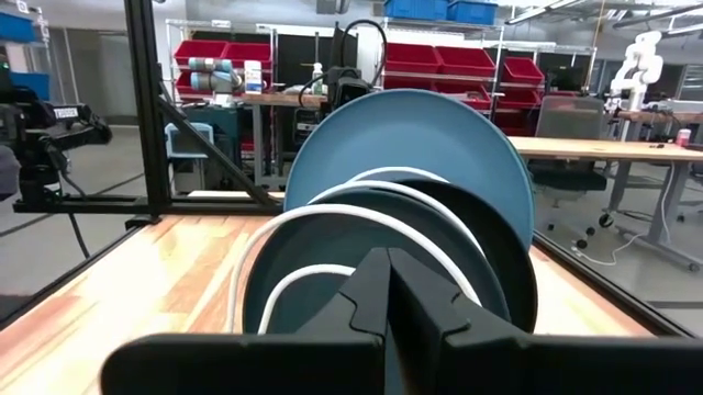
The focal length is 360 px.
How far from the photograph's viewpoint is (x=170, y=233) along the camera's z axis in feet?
2.07

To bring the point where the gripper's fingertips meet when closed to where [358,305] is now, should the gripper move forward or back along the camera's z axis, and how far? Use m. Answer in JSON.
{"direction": "back", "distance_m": 0.042}

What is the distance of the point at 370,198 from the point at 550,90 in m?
4.64

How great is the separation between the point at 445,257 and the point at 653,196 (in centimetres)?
382.9

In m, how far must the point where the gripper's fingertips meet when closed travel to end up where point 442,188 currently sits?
0.21

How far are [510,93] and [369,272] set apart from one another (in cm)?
459.0

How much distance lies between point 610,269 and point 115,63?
18.439ft

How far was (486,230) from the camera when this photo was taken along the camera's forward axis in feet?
0.97

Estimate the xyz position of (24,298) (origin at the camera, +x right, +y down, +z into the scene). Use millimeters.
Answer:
(-399, 121, 426)

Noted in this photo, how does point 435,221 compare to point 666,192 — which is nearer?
point 435,221

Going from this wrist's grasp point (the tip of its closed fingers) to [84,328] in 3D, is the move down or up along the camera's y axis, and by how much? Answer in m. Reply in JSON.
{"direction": "down", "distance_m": 0.122}

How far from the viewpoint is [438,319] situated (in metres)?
0.06

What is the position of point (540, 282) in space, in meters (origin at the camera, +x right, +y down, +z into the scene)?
(0.274, 0.123, 0.518)

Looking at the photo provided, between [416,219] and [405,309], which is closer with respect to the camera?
[405,309]

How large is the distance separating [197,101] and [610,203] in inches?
134.42

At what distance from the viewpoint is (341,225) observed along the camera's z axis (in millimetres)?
250

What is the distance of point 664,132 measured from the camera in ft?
9.34

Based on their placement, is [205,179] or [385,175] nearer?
[385,175]

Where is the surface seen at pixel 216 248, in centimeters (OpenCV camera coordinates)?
(-22.5, 8.1, 58.0)

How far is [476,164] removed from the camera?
0.35 meters

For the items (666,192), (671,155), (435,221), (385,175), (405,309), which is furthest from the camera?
(666,192)

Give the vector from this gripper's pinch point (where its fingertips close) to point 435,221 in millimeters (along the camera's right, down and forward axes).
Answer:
(47, -3, 143)

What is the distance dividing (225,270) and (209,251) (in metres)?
0.07

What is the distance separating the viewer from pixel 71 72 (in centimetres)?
428.5

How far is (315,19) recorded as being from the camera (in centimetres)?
433.1

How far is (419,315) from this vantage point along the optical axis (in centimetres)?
7.1

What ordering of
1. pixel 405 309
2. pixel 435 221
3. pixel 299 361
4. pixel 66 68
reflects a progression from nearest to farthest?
pixel 299 361 → pixel 405 309 → pixel 435 221 → pixel 66 68
